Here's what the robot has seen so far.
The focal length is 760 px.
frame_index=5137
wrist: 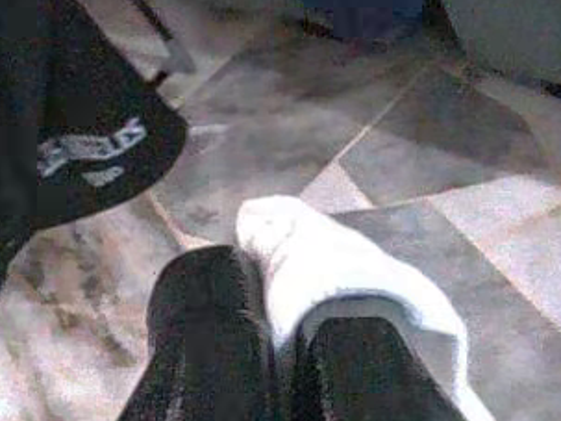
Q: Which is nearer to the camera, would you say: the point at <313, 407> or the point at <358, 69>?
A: The point at <313, 407>.
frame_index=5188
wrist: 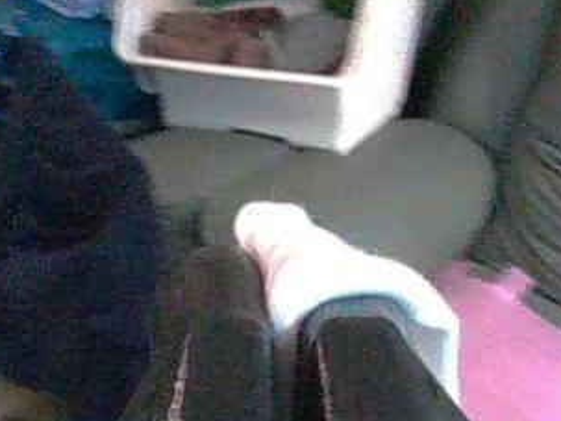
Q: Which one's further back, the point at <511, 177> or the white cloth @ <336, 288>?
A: The point at <511, 177>.
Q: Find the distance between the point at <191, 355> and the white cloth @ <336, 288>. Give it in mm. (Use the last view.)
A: 20 millimeters.
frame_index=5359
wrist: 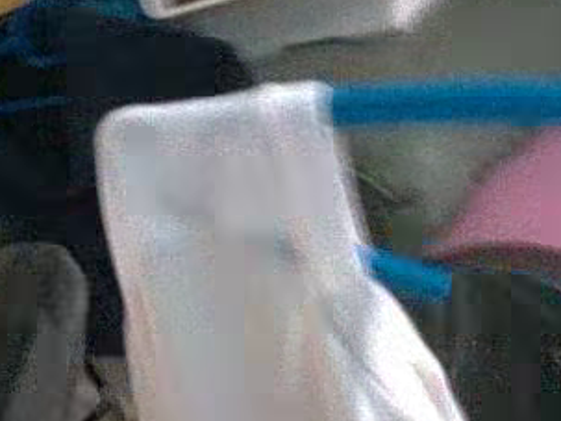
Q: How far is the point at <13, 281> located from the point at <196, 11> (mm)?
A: 938 millimeters.
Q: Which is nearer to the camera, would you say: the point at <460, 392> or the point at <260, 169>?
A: The point at <460, 392>.
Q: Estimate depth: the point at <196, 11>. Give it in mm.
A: 980 millimeters.
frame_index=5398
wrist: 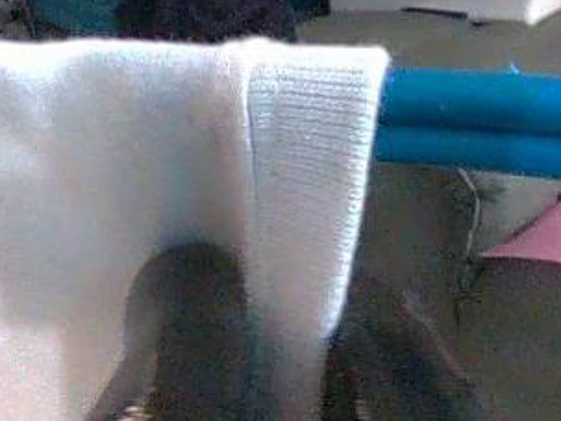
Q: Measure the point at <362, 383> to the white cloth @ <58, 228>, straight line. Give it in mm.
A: 51 millimeters.
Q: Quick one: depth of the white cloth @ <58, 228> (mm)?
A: 100 millimeters.
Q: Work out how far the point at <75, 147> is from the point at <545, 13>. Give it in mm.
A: 953 millimeters.
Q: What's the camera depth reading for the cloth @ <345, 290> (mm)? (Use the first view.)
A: 82 millimeters.
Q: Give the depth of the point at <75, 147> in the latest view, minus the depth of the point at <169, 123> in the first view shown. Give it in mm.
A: -536 millimeters.
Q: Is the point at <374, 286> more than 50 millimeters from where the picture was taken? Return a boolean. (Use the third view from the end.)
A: True
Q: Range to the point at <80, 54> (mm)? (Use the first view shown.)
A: 536 millimeters.
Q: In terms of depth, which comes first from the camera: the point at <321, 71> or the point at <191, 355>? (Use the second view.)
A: The point at <191, 355>.
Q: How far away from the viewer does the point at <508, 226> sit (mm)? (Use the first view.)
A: 892 millimeters.
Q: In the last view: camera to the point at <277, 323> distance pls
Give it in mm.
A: 80 millimeters.
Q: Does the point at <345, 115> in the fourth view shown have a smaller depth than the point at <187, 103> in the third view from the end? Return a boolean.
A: True
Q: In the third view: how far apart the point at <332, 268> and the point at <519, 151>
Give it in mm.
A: 758 millimeters.
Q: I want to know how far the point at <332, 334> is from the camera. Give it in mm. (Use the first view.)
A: 73 millimeters.
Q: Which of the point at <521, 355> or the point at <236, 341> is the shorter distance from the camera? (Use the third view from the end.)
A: The point at <236, 341>.
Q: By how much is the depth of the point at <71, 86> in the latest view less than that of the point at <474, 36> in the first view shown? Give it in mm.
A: 835 millimeters.
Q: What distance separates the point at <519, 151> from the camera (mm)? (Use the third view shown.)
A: 882 millimeters.
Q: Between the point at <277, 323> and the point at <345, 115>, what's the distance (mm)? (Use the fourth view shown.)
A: 23 millimeters.
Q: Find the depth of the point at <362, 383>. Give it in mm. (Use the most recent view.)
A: 67 millimeters.
